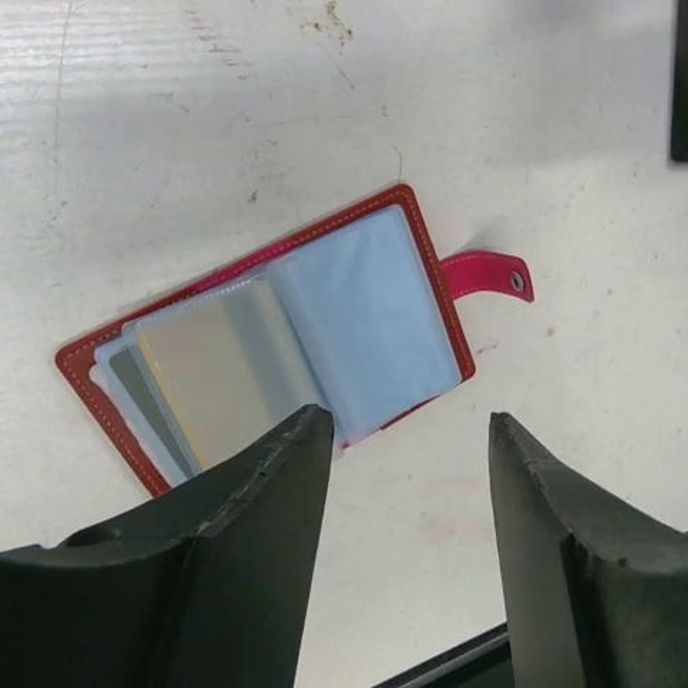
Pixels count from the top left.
Query: how much do we shift the wrist sideways to center the fingers on the card holder at (353, 278)
Measure in centimetres.
Result: For the card holder at (353, 278): 2.8 cm left.
Query: Along the gripper's axis, how far is the card holder at (353, 278) ahead of the jaws in centimetres?
Result: Estimated 11.2 cm.
